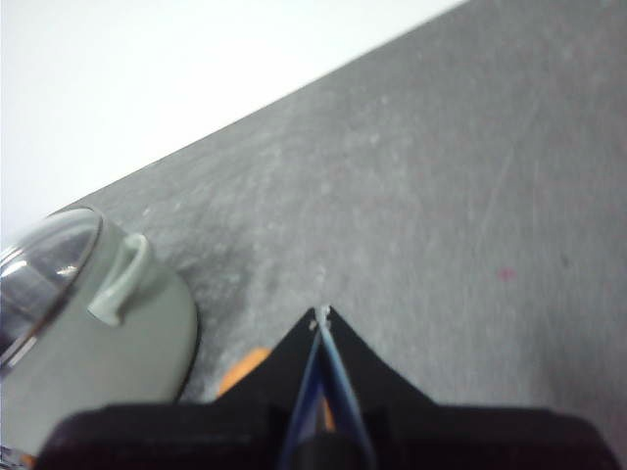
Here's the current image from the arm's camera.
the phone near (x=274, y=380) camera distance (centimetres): not in view
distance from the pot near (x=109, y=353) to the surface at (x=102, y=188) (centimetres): 73.4
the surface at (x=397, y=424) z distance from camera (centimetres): 5.5
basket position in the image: not found
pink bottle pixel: not found
